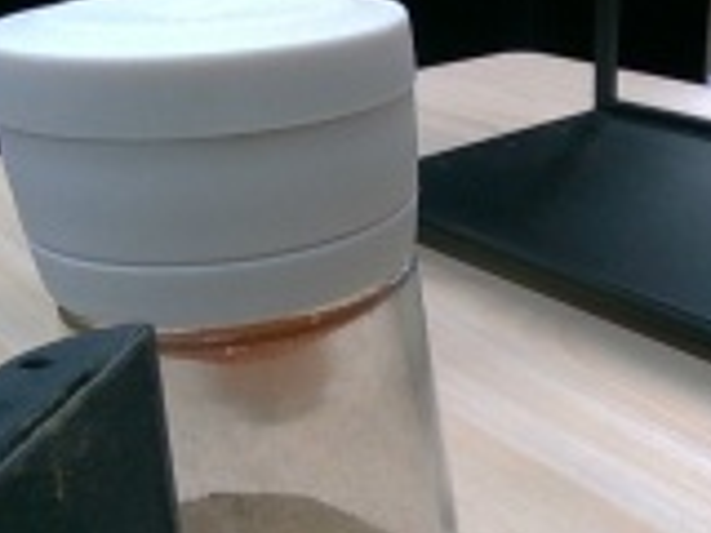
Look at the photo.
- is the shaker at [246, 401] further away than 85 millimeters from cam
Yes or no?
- Yes
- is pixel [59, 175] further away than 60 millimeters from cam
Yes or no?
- Yes
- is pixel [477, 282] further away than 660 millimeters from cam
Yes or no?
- No
